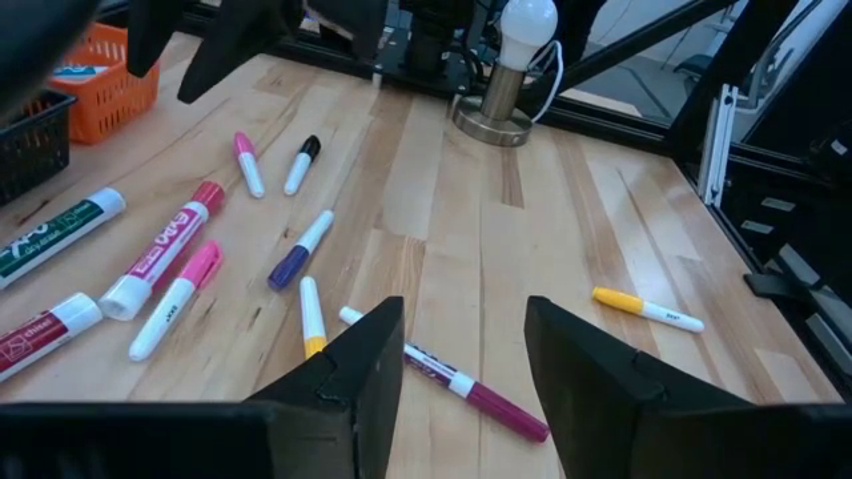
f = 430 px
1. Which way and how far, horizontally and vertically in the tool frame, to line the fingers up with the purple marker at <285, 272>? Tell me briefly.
Go 10.1cm to the left and 5.5cm down.
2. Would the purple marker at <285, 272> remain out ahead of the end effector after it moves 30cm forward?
no
